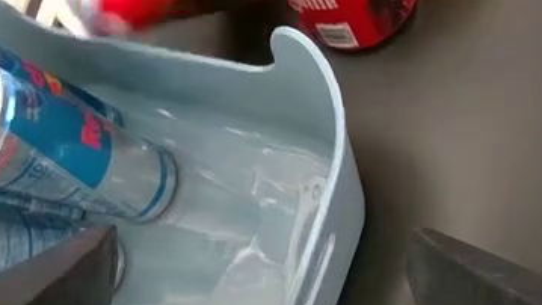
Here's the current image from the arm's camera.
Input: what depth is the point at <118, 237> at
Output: around 313 mm
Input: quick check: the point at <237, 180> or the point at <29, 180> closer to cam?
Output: the point at <29, 180>
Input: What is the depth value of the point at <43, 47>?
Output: around 298 mm
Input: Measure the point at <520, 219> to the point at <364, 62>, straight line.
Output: around 114 mm
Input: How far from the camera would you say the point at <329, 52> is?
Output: around 298 mm
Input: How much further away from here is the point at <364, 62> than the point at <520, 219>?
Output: around 50 mm
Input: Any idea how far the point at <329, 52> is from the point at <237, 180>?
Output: around 94 mm
